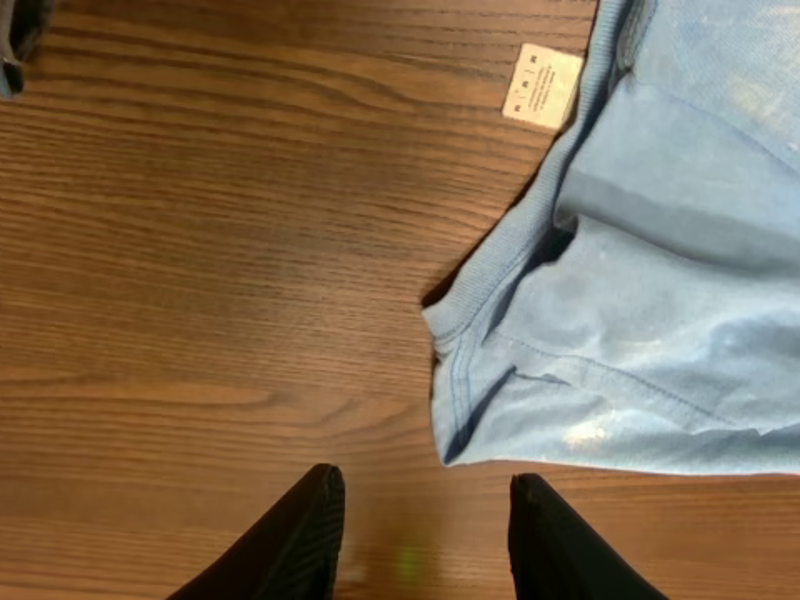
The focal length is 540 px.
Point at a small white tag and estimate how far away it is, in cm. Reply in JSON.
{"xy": [545, 82], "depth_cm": 19.7}
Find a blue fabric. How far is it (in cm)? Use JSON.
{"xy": [725, 342], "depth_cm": 26.2}
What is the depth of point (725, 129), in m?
0.207
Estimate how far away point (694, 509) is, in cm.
33.3
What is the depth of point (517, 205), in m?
0.222
